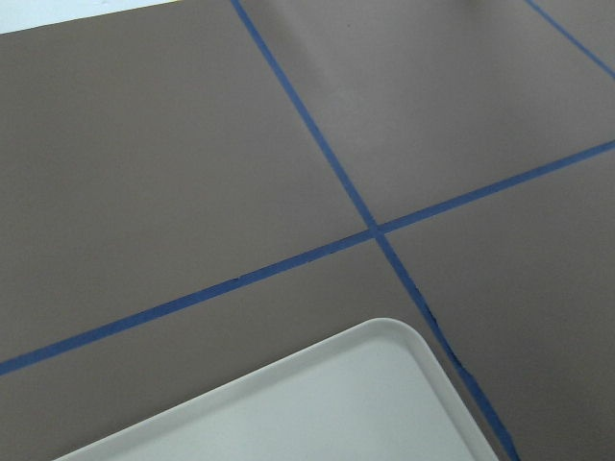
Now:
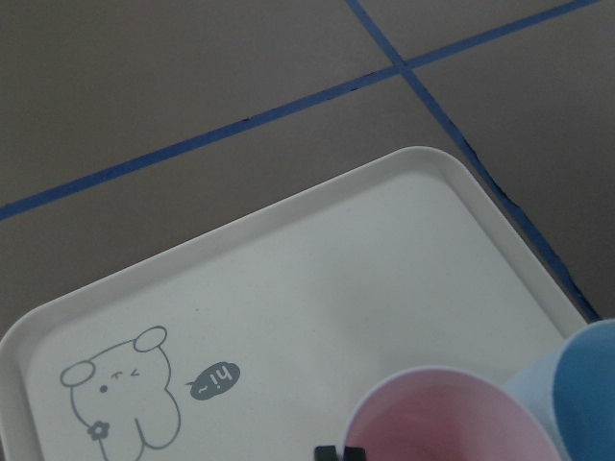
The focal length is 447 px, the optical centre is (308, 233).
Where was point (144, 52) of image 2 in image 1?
[149, 208]
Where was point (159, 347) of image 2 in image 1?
out of view
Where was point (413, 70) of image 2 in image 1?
[385, 235]
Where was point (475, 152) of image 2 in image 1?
[435, 319]
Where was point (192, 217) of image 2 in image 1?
[180, 378]
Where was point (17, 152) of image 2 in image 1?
[28, 305]
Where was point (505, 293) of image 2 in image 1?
out of view
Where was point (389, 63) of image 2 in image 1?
[365, 227]
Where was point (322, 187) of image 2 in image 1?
[298, 355]
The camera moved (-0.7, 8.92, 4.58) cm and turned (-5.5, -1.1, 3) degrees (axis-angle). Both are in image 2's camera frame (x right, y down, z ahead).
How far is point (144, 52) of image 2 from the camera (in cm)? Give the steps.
Match in image 1: (149, 208)
Lens distortion: small
Corrected for the turn = (149, 208) rotated by (5.5, 1.1, -3) degrees = (155, 173)
Shift in y = 173 − 52 = 121 px
Pixels from centre = 173 − 233 = -60 px
Depth = (focal length × move down − pixels from centre × move ahead) ÷ shift = (447 × 8.92 − (-60) × 4.58) ÷ 121 = (3987.24 − (-274.8)) ÷ 121 = 4262.04 ÷ 121 = 35.2 cm
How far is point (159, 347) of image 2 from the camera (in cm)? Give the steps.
Match in image 1: out of view, so can't triangulate
Depth ≈ 25.4 cm
